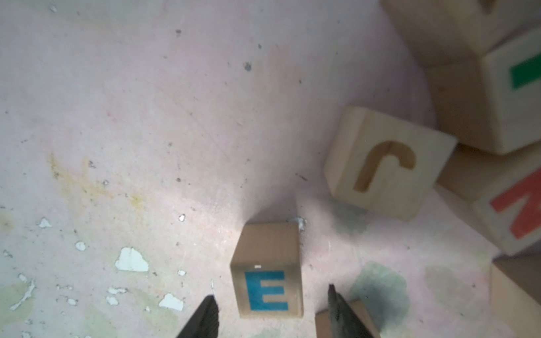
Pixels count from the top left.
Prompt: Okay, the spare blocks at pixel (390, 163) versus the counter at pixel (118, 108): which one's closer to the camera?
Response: the spare blocks

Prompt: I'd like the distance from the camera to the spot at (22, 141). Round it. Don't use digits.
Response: five inches

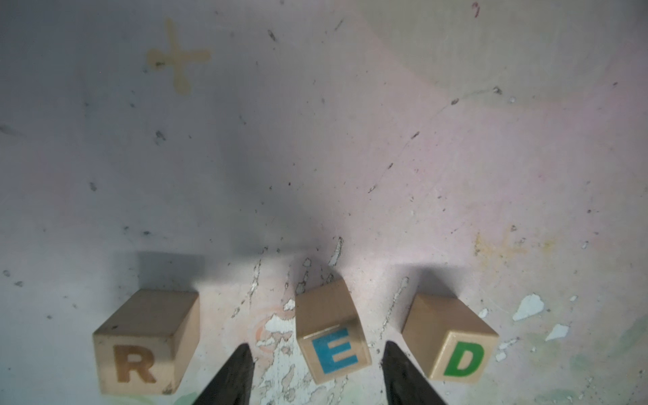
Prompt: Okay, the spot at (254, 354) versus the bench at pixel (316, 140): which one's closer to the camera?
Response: the bench at pixel (316, 140)

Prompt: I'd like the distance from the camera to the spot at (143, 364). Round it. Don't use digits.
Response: four inches

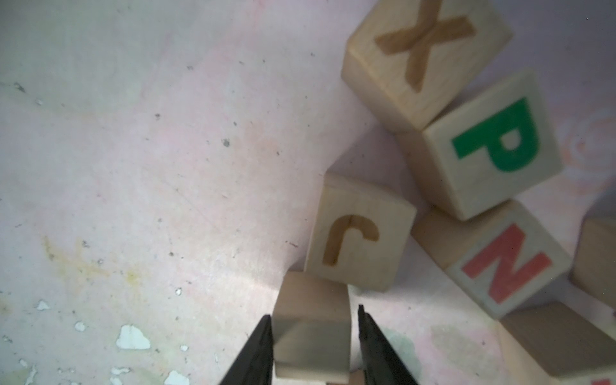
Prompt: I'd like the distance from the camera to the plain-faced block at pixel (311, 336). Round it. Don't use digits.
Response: three inches

